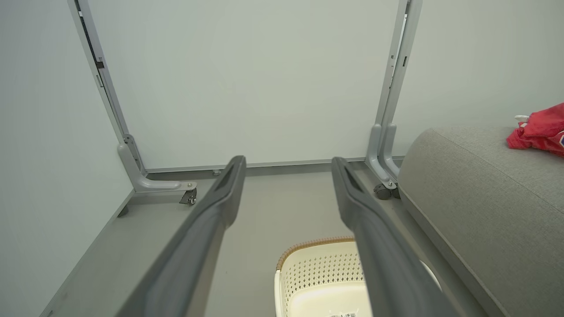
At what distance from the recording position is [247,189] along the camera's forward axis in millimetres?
878

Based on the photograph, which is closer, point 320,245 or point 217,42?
point 320,245

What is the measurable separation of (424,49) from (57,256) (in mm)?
1209

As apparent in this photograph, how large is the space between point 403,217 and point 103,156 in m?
0.974

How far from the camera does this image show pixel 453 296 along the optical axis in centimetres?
51.6

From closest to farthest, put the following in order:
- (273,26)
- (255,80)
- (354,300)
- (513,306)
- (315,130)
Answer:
(513,306), (354,300), (273,26), (255,80), (315,130)

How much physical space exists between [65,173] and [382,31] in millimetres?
987

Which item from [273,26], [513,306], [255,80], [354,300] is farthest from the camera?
[255,80]

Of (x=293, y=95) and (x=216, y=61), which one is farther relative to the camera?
(x=293, y=95)

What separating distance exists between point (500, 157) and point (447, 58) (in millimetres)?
506

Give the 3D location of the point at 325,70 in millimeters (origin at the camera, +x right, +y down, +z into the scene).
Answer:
(153, -289, 755)

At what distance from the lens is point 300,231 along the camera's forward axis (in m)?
0.702

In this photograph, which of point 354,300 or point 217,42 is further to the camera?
point 217,42

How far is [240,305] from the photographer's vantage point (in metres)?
0.512

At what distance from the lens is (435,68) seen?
31.21 inches

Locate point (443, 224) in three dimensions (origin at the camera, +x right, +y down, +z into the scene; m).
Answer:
(0.407, 0.183, 0.536)

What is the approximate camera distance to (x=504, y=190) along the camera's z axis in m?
0.406

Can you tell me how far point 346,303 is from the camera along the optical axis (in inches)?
19.83

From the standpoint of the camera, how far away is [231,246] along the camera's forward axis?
652 millimetres

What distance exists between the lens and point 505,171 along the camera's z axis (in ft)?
1.388

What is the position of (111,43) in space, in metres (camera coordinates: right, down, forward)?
(-0.519, -0.332, 0.633)

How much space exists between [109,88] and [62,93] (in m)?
0.230

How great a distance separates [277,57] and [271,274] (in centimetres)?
66.1
